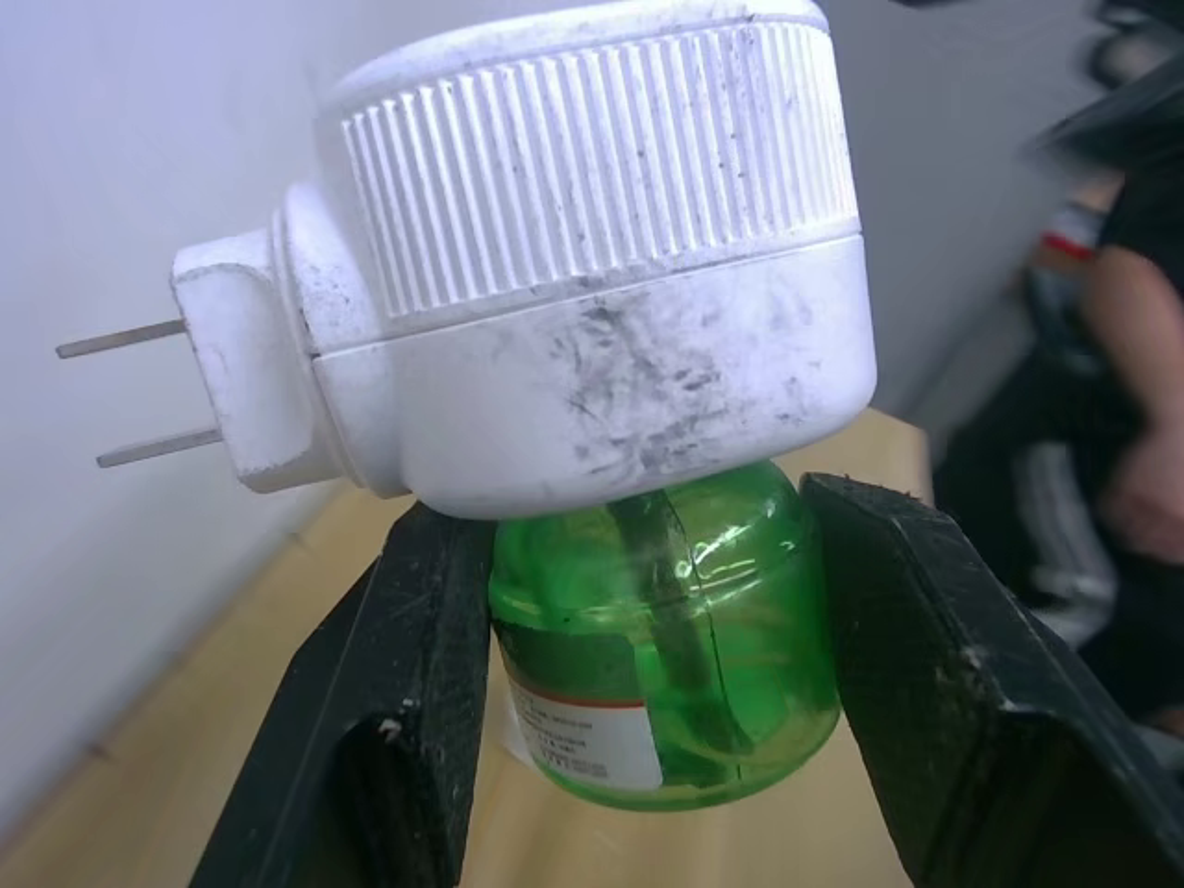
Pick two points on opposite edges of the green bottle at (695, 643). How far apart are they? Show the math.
Real size ≈ 3.8 cm
Edges: (509, 687), (826, 613)
Size in the image = √((826 − 509)² + (687 − 613)²) = 326 px
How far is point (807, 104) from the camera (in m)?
0.066
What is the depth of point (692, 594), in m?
0.077
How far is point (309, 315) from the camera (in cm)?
6.4
